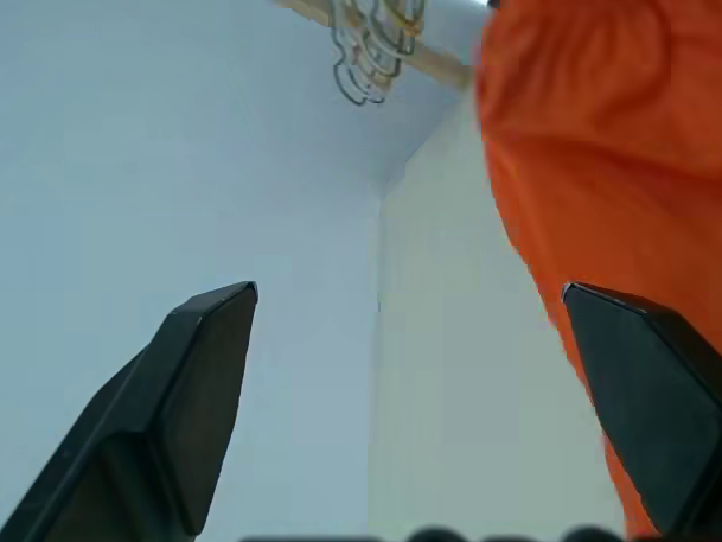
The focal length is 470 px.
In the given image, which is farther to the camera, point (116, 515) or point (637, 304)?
point (637, 304)

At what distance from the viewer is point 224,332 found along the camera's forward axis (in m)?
0.08

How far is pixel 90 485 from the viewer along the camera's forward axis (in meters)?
0.06

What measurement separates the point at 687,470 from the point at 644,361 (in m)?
0.02

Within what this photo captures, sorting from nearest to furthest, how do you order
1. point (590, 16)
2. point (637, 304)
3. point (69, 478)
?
point (69, 478)
point (637, 304)
point (590, 16)

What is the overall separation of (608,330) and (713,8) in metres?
0.25

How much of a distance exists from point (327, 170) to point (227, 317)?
79.8cm

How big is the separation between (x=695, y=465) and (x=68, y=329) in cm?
64.6

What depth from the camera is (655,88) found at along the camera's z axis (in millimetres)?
250

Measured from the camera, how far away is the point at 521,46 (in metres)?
0.28

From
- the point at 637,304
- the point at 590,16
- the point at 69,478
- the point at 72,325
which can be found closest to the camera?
the point at 69,478

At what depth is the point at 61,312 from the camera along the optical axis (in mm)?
574

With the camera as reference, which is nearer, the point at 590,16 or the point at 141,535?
the point at 141,535

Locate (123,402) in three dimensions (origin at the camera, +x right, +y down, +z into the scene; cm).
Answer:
(-3.2, 1.8, 6.4)

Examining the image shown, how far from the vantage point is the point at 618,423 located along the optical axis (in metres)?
0.09

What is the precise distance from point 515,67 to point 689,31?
88 mm

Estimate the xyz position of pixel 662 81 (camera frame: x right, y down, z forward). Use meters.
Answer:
(0.162, -0.103, 0.249)

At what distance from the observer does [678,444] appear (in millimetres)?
69

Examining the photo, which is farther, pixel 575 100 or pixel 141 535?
pixel 575 100

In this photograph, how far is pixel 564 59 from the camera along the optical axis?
270 mm

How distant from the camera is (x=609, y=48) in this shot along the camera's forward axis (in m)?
0.26

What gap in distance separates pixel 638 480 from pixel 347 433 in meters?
0.60

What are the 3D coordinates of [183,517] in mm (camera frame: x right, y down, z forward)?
(-27, 37, 71)
